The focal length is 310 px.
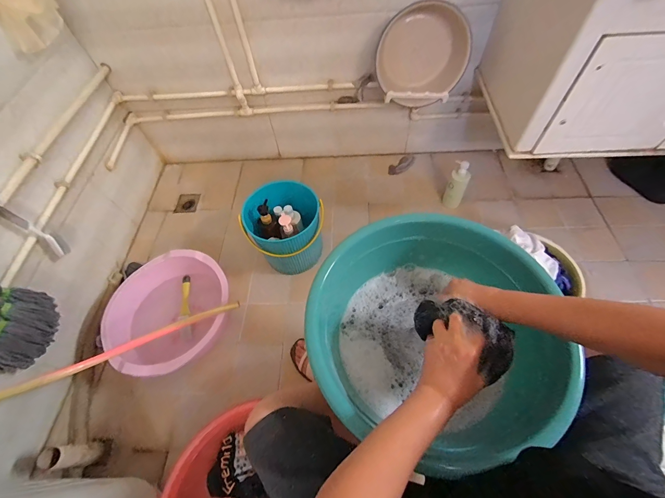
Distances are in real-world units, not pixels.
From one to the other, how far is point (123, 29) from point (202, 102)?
1.026ft

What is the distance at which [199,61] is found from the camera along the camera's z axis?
1.139 meters

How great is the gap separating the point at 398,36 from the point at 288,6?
14.67 inches

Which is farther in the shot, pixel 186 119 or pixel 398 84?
pixel 186 119

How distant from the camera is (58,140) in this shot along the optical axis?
988mm

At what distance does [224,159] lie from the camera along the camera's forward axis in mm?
1578

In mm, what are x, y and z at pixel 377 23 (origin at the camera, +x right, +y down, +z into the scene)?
(149, -747, 1011)

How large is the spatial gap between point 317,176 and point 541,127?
33.73 inches

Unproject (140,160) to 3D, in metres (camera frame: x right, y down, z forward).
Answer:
(-0.862, -0.397, 1.374)

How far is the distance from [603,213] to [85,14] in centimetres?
199.6

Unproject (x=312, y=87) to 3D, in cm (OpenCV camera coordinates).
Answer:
(-7.6, -63.0, 119.4)

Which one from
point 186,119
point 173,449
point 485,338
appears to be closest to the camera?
point 485,338

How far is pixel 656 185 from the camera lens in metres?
1.248

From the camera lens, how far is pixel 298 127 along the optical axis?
1.392 m

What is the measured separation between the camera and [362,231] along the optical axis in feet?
2.010

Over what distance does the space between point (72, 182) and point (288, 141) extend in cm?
84.0

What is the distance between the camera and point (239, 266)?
3.792 ft

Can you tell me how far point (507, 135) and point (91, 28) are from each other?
55.34 inches

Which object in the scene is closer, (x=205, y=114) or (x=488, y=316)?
(x=488, y=316)

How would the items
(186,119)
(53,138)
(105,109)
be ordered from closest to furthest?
1. (53,138)
2. (105,109)
3. (186,119)

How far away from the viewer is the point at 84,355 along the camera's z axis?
3.376 feet

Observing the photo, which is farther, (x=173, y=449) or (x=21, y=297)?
(x=173, y=449)

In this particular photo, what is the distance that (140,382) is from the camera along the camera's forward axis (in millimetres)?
970
